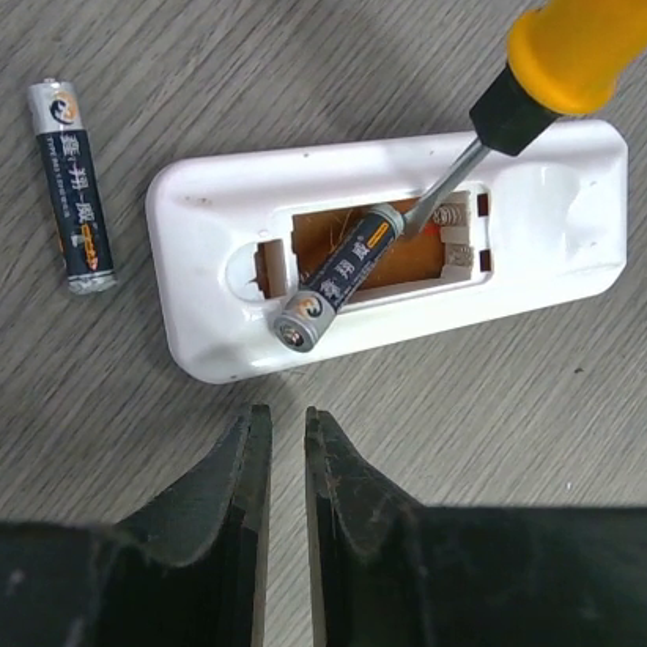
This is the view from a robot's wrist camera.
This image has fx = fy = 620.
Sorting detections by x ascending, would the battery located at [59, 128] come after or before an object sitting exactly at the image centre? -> before
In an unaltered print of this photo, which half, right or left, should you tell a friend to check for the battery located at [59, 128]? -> left
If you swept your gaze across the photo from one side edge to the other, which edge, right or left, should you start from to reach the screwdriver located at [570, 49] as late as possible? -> left
